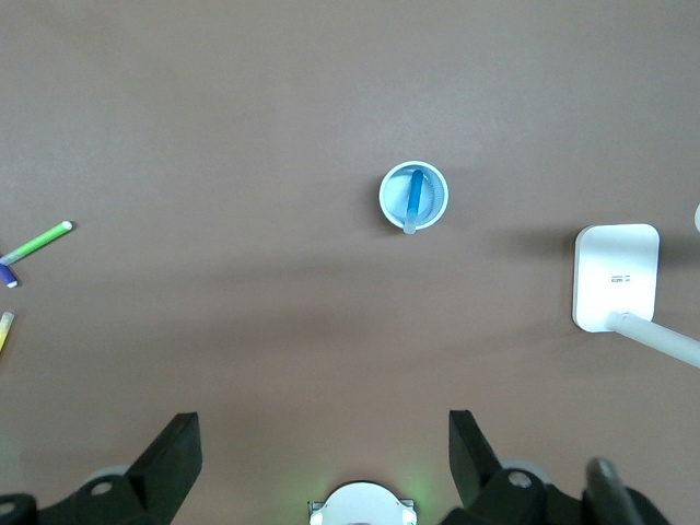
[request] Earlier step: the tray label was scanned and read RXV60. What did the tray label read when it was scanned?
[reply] RXV60
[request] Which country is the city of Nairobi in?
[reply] Kenya
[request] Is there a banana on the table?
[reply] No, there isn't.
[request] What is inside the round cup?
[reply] A blue marker.
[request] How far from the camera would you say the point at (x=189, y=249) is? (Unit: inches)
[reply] About 26.6 inches
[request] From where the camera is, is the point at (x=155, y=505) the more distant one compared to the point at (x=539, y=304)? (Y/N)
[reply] N
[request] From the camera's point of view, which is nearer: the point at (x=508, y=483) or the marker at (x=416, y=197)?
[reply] The point at (x=508, y=483)
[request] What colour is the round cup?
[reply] The round cup is white.
